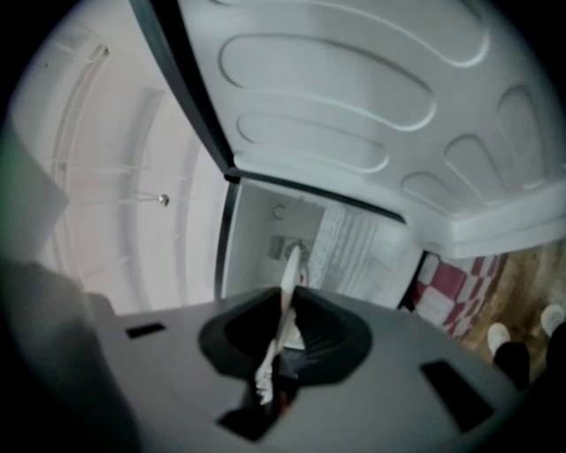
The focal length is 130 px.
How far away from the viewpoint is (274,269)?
1.517 ft

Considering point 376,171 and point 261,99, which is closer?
point 261,99

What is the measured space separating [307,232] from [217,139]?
0.366m

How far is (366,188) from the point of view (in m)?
0.136

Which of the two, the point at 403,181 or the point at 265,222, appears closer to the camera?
the point at 403,181

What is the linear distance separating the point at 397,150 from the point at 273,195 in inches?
14.16

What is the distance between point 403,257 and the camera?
0.264 meters

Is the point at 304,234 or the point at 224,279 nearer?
the point at 224,279

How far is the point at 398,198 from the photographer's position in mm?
131

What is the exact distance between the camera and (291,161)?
0.444 ft

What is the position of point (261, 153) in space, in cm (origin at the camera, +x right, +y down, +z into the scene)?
(-2.7, -7.6, 13.5)

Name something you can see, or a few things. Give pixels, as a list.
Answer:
- plate [285, 287]

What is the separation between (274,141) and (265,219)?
313mm

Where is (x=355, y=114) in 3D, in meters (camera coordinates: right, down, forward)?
(0.050, -0.078, 0.074)

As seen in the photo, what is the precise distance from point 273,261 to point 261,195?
243 mm

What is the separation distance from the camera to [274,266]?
46.1 cm

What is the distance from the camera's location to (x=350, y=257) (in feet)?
1.454

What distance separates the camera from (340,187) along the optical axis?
142mm
